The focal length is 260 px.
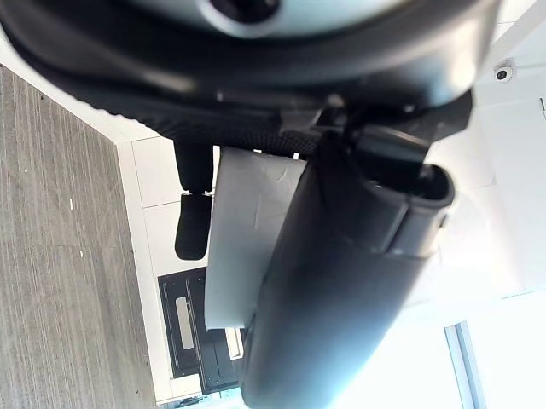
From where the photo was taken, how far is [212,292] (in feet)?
0.32

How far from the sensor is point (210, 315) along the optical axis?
3.97 inches

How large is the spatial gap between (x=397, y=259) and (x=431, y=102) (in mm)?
33

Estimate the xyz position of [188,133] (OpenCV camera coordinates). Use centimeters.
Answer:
(-2.7, -2.3, 7.4)

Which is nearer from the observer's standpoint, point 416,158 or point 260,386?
point 416,158

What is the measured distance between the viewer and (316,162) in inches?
2.37

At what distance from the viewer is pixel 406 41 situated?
41 millimetres

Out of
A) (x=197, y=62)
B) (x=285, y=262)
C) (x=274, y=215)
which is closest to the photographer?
(x=197, y=62)

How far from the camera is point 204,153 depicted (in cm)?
12.2

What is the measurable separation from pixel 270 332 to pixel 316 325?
0.01 meters

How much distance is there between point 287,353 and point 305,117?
0.201 ft

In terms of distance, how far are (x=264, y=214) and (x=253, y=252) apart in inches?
0.56

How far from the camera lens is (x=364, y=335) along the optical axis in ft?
0.22

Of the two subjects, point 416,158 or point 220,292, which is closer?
point 416,158

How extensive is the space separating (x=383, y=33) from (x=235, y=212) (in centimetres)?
6.7

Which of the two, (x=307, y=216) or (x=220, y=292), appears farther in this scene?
(x=220, y=292)

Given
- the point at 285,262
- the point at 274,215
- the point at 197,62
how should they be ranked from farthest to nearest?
the point at 274,215, the point at 285,262, the point at 197,62

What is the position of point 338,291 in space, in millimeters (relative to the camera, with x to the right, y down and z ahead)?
(13, 18, 61)

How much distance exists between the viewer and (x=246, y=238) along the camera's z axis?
92 millimetres

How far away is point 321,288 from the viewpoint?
0.06m

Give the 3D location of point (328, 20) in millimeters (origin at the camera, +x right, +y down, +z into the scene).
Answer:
(7, -30, 40)

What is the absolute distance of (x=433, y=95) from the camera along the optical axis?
0.05 meters

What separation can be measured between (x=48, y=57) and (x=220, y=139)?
4.2 centimetres
